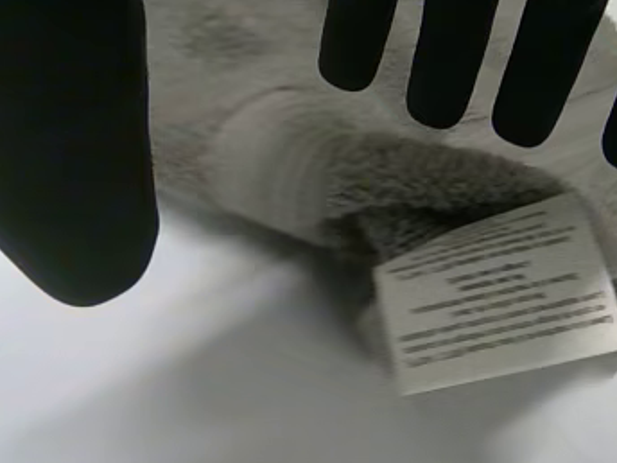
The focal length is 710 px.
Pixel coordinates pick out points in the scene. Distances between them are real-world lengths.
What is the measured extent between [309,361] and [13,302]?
78 mm

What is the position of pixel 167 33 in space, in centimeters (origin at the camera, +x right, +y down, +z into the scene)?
(-4.8, -6.9, 25.2)

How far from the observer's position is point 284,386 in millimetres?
190

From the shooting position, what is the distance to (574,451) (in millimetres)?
206

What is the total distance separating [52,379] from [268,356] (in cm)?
5.4

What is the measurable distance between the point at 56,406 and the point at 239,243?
0.070m

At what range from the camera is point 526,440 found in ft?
0.666

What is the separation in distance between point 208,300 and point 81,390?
1.64 inches

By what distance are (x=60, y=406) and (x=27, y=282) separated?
3.8cm

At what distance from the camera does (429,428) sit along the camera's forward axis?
0.641 feet

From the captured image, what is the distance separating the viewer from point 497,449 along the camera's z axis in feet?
0.650

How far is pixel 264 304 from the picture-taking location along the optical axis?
204 mm

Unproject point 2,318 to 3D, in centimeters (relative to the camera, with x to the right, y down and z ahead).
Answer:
(-7.6, 2.2, 18.2)

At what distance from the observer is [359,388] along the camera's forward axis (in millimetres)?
196

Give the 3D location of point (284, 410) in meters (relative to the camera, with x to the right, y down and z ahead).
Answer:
(-0.006, 0.047, 0.186)

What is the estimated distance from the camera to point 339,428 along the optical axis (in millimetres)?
187

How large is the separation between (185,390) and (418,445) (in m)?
0.065

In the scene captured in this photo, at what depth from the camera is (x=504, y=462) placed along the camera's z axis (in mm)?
196
